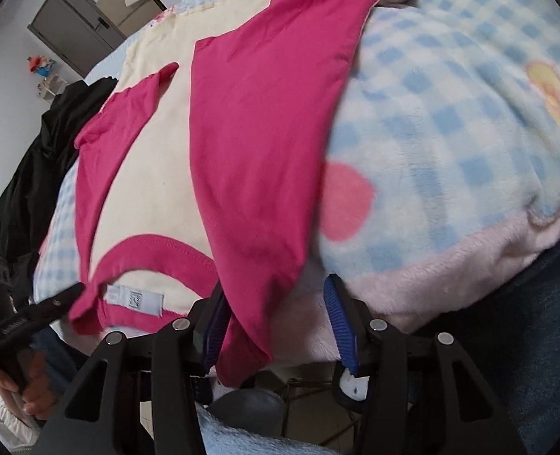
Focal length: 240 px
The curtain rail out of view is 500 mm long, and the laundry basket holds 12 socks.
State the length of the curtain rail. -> The curtain rail is 500 mm long.
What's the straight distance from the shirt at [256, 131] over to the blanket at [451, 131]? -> My estimate is 4.7 in.
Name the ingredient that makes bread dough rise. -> Yeast
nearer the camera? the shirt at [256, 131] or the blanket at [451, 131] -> The blanket, by the look of it.
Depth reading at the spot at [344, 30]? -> The spot at [344, 30] sits about 5.7 in away.
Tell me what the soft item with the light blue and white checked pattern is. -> It looks like a fleecy blanket or bed cover with a pale pink edge.
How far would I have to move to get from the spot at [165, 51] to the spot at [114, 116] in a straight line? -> Straight line: 6.9 in.
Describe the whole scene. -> A cream garment with bright pink sleeves and trim is spread out on a soft, checked cover, seen from just above a pair of black gripper fingers. Dark fabric lies along the left side, and part of another gripper and a hand can be seen at the left edge.
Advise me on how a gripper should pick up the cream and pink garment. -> Pinch a raised fold of the fabric gently and lift it slowly so it doesn't snag or drag the bedding along.
